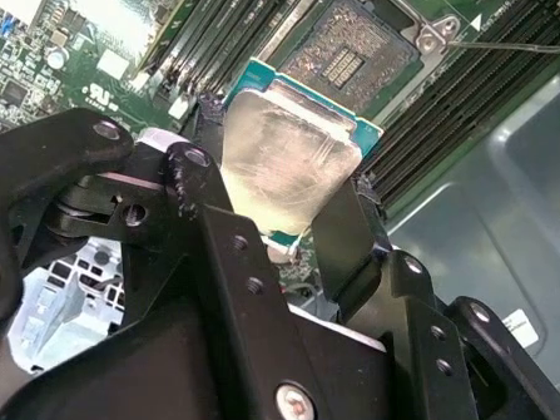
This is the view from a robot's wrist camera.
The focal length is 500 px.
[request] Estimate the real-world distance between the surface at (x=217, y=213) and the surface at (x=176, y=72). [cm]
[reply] It comes to 17.4 cm.
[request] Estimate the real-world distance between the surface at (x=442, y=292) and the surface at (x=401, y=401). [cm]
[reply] It comes to 18.4 cm.
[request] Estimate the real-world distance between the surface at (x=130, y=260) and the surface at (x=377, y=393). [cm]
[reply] It comes to 5.6 cm.
